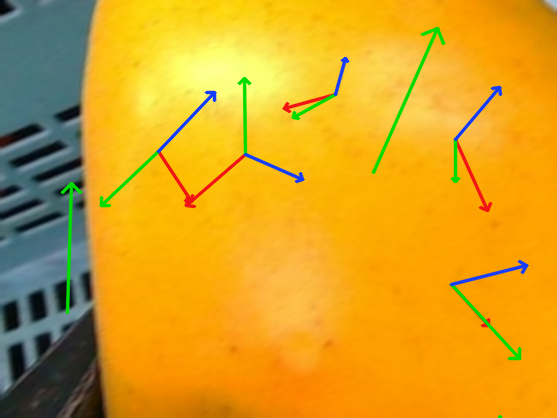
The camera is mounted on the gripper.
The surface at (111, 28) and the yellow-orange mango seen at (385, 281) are 4 cm apart.
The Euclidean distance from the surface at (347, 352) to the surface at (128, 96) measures 3 cm.
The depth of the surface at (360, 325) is 6 cm.
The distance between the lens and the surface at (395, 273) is 6 cm.
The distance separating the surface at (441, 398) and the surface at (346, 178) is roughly 2 cm.
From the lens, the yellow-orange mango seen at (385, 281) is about 6 cm away.
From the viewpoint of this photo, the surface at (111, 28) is 8 cm away.
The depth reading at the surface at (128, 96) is 7 cm.
